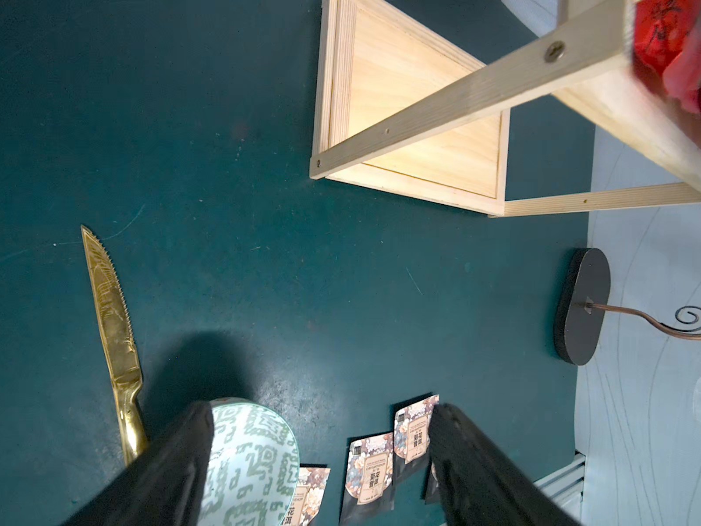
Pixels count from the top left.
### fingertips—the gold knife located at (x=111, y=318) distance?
0.198 metres

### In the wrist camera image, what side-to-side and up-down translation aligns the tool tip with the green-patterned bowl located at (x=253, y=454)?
0.060 metres to the left; 0.174 metres down

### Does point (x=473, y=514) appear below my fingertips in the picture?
yes

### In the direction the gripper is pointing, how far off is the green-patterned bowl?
0.093 metres

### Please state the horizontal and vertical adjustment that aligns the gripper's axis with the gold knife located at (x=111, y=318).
0.156 metres to the left; 0.050 metres down

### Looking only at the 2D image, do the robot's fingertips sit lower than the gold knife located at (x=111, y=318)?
yes

